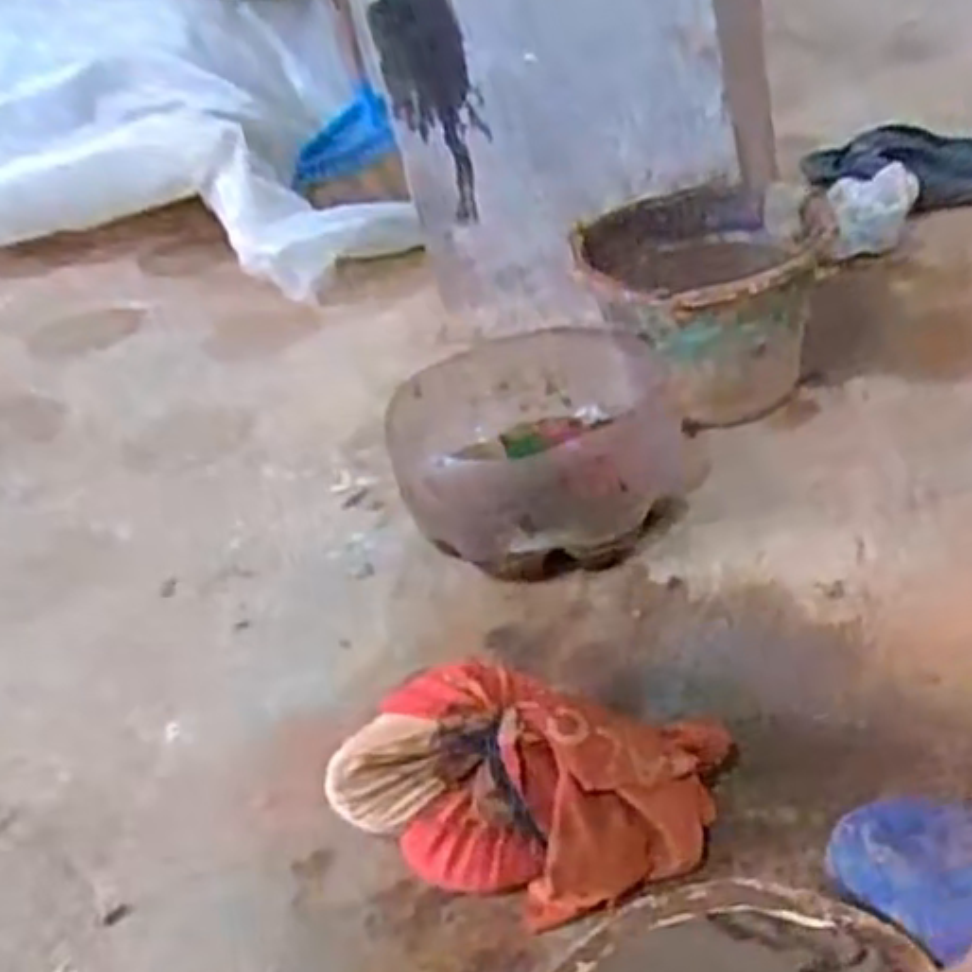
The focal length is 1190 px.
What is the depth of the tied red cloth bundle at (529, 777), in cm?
77.0
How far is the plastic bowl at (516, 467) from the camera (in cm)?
104.5
